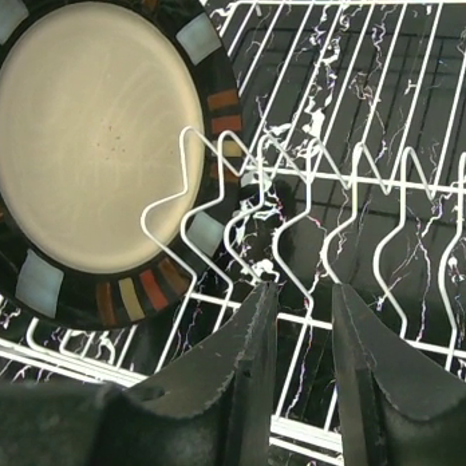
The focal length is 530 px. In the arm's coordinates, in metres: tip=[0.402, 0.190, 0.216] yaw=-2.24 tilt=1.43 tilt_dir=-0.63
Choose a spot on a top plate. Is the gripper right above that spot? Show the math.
Top plate: pixel (76, 60)
Going straight down, the gripper lands at: (385, 431)
Error right in the image ≈ -0.137 m
Error up in the image ≈ 0.170 m
Image right, in the arm's axes = (cos(yaw), sin(yaw)) = (cos(-2.24), sin(-2.24)) = (-0.620, -0.784)
Image up, in the arm's axes = (-sin(yaw), cos(yaw)) = (0.784, -0.620)
Move = error right * image right + error up * image up = -0.137 * (-0.620, -0.784) + 0.170 * (0.784, -0.620) = (0.218, 0.002) m
Target = tip + move = (0.402, 0.190) + (0.218, 0.002) = (0.620, 0.192) m
Distance to move = sqrt(0.218^2 + 0.002^2) = 0.218 m
Lined up (within 0.02 m)? 0.218 >= 0.02, so no
